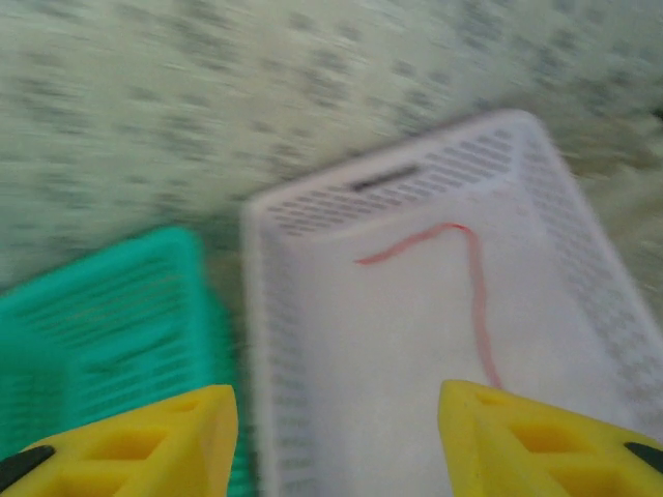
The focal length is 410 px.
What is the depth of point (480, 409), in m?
0.075
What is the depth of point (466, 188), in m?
0.387
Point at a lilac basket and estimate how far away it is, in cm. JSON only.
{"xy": [414, 156], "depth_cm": 34.6}
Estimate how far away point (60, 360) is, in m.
0.436
